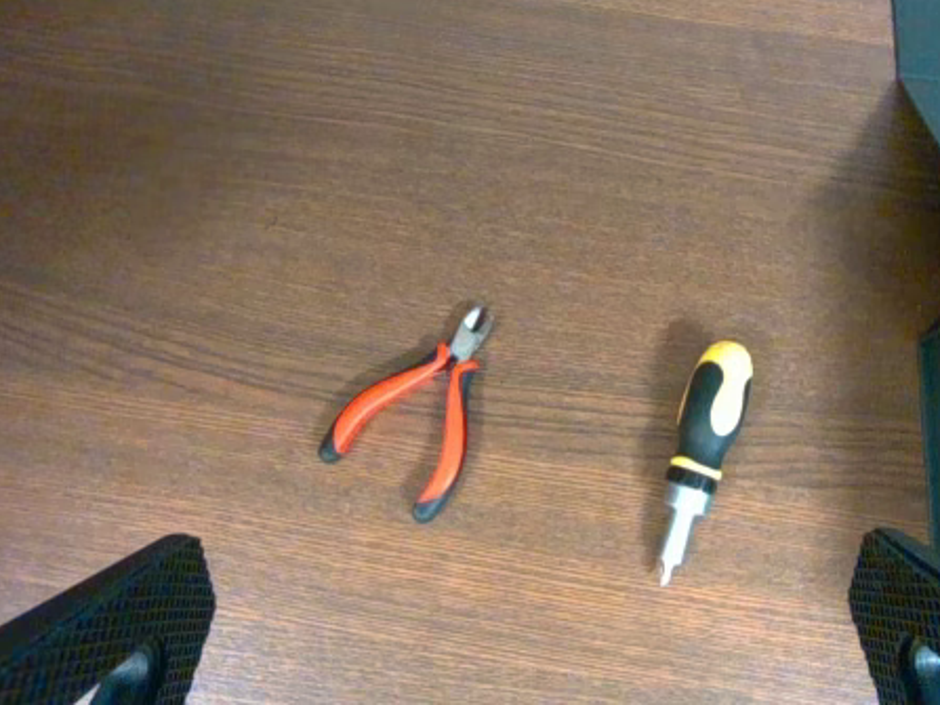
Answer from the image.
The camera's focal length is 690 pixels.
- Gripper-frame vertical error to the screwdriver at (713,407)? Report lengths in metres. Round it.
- 0.10 meters down
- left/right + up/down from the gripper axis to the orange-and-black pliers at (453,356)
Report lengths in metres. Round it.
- 0.04 meters to the left and 0.10 meters down
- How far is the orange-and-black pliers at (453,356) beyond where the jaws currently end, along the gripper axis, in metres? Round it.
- Approx. 0.24 meters
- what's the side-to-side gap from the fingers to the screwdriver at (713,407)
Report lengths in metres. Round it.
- 0.09 meters to the right
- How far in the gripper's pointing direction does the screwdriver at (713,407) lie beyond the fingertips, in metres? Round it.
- Approx. 0.20 meters
